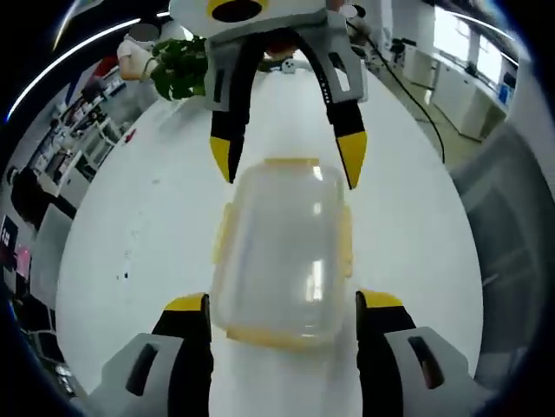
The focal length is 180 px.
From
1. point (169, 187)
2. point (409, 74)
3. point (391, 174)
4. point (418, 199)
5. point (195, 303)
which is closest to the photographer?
point (195, 303)

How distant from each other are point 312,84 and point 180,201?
49.7 cm

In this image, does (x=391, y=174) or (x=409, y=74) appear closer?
(x=391, y=174)

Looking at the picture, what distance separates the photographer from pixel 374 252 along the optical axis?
200 mm

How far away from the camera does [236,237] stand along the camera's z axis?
9.23 inches

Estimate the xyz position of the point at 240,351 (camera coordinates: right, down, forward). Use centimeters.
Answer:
(-4.8, 16.3, 16.0)

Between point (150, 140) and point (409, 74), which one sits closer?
point (150, 140)

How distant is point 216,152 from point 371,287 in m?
0.22

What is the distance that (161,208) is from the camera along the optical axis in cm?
29.1

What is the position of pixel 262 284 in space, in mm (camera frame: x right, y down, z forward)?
(-23, 87, 198)

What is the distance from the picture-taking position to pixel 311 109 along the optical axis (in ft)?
1.26

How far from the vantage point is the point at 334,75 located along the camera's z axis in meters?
0.09

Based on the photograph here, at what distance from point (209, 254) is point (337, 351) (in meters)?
0.20

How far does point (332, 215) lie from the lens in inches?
9.14

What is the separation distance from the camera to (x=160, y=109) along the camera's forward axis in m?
0.65

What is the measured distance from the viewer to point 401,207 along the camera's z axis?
22.4 centimetres

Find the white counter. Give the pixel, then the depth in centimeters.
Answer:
(146, 226), 27.5 centimeters

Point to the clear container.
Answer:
(283, 252)

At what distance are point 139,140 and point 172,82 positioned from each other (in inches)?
11.51
